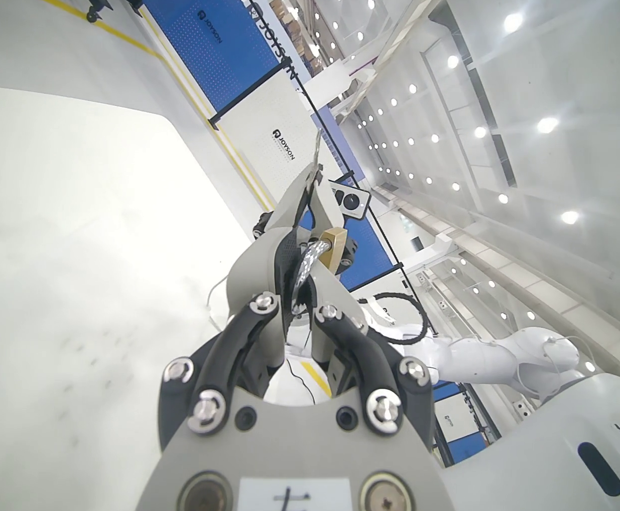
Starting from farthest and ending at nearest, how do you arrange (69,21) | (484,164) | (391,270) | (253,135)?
(484,164) → (391,270) → (253,135) → (69,21)

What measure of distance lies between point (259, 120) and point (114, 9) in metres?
1.568

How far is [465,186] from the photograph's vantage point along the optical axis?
197.43 inches

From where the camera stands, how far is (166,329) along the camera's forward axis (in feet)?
0.975

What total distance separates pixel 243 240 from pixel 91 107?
1.257ft

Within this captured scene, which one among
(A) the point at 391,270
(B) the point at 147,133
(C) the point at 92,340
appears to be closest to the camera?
(C) the point at 92,340

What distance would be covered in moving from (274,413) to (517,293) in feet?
18.947

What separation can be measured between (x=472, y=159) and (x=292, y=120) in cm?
364.8

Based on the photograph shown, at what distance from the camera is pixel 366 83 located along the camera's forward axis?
5166 millimetres

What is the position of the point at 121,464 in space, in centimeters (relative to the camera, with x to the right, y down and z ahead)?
(-16.7, 18.6, 19.0)

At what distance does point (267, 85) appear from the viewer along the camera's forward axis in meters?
2.494

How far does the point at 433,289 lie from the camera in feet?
21.039

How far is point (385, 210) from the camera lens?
661.9 cm

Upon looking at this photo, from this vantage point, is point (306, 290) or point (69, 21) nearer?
point (306, 290)

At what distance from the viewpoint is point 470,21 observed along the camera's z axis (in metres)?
2.868

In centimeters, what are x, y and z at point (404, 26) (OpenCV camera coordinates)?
(146.6, -352.1, 345.8)

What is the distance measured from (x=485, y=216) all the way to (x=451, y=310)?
2.382 metres

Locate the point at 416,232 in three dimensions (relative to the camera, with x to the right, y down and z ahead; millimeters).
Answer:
(2928, -643, 6651)

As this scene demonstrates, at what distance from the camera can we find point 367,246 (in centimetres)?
313.6

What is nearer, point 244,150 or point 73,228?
point 73,228

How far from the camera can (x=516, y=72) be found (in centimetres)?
277.1

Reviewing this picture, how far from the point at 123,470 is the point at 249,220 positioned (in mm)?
2439

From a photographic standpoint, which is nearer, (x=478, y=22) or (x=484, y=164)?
(x=478, y=22)
